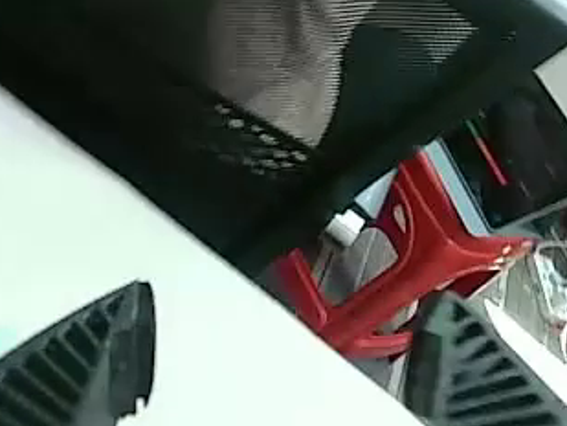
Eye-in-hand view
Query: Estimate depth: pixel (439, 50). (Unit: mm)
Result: 625 mm
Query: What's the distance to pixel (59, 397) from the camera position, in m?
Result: 0.104 m
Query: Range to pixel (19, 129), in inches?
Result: 18.6 in
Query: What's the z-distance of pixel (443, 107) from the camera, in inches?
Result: 25.6 in
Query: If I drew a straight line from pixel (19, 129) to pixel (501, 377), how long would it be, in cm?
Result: 41.3 cm
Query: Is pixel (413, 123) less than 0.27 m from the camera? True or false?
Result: false
